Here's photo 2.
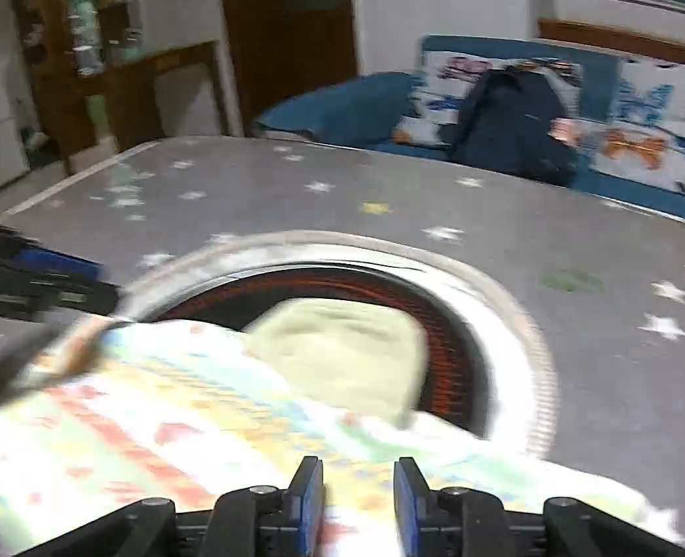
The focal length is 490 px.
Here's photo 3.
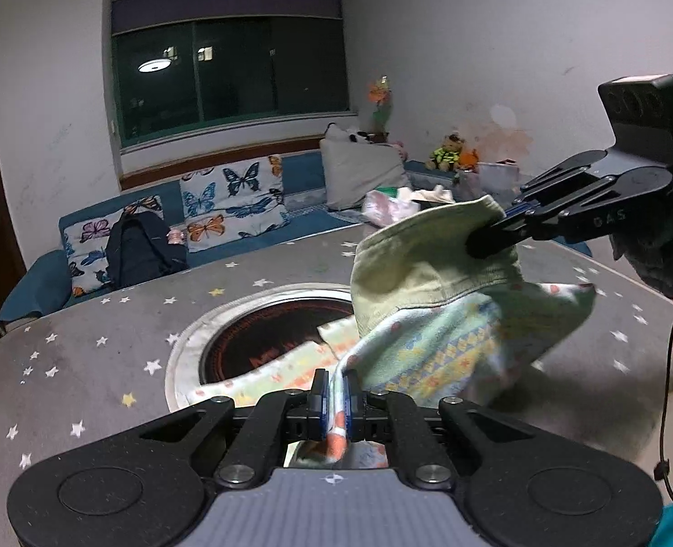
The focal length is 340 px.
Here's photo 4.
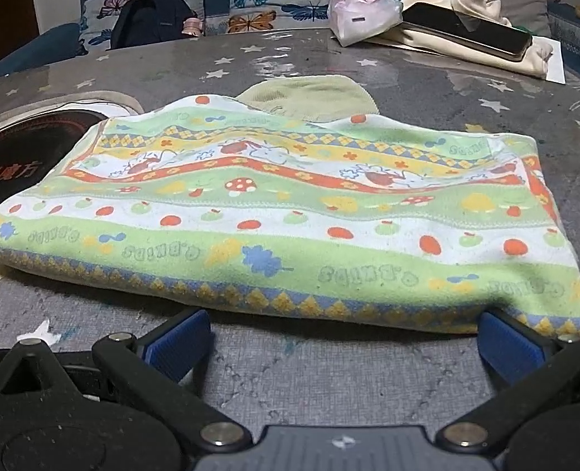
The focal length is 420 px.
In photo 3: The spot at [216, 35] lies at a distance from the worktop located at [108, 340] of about two hundred eighty-two centimetres.
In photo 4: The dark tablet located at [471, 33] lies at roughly forty-two centimetres from the camera.
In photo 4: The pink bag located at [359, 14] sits forty-two centimetres from the camera.
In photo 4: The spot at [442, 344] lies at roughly fifteen centimetres from the camera.
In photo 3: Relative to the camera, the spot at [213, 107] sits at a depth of two hundred forty-one centimetres.
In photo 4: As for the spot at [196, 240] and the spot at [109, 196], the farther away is the spot at [109, 196].
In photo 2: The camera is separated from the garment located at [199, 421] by twenty-one centimetres.
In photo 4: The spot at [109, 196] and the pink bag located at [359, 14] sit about thirty-seven centimetres from each other.
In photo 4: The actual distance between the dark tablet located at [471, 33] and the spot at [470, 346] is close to forty-two centimetres.
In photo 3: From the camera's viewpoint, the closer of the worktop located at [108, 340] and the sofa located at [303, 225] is the worktop.
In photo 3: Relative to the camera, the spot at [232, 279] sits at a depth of fifty-seven centimetres.
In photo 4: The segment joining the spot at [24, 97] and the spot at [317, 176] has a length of forty-six centimetres.
